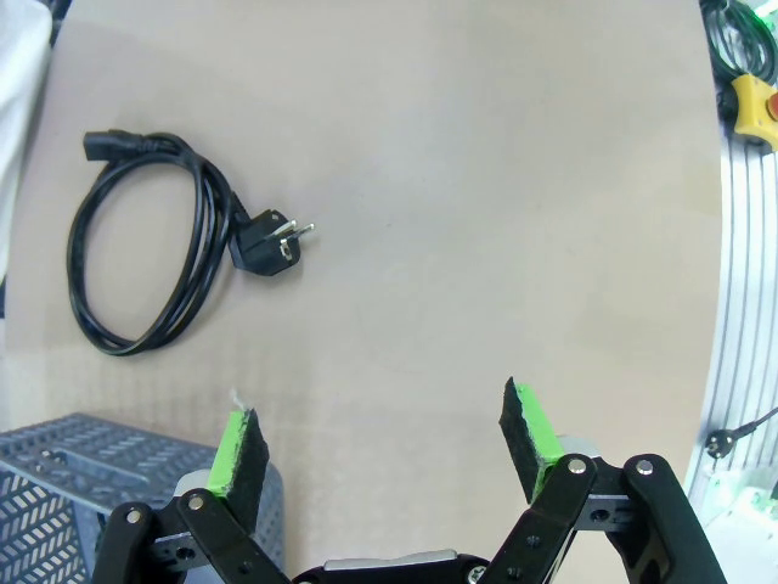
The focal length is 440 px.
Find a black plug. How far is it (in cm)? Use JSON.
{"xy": [265, 242], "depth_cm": 25.3}
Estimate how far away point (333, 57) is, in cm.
27.6
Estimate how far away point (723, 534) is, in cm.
39.1
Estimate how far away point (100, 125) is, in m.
0.285
